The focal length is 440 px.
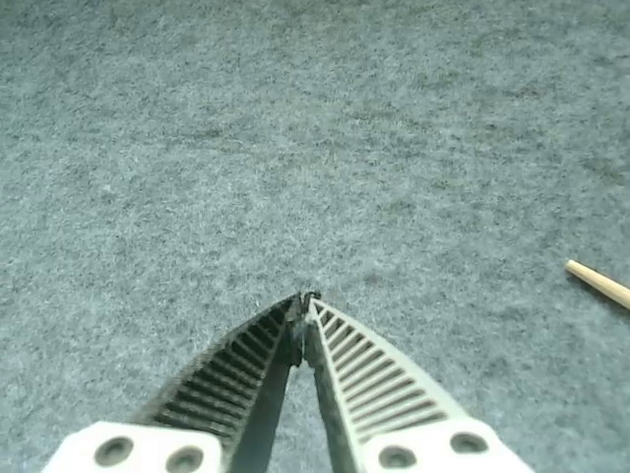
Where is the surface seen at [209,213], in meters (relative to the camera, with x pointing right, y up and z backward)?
(-0.047, 0.010, -0.198)

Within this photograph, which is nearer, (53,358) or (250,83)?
(53,358)

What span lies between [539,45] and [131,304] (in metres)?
0.208

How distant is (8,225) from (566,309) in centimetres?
24.6

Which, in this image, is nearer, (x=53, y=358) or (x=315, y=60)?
(x=53, y=358)

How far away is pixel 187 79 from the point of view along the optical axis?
0.232m

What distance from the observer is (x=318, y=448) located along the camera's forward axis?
0.151 meters

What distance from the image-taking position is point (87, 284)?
19.5 cm

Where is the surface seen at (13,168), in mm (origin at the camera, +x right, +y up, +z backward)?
(-157, 35, -233)

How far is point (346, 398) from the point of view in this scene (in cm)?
9.1

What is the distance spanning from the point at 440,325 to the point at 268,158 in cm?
10.4

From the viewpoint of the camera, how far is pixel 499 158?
0.179 meters

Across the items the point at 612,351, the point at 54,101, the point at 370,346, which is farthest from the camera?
the point at 54,101

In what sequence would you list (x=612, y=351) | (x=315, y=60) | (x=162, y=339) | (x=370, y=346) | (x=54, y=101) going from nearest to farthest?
(x=370, y=346), (x=612, y=351), (x=162, y=339), (x=315, y=60), (x=54, y=101)

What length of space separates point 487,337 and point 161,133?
17.4cm

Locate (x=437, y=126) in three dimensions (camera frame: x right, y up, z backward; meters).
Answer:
(0.052, 0.046, -0.190)

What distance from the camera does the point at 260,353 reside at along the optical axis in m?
0.104

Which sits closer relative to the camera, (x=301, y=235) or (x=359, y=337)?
(x=359, y=337)

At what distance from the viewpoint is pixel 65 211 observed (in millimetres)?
214

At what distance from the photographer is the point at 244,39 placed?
0.770 ft

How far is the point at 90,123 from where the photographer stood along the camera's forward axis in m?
0.234

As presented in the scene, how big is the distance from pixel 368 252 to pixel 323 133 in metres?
0.062

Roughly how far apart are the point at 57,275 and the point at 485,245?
0.183m
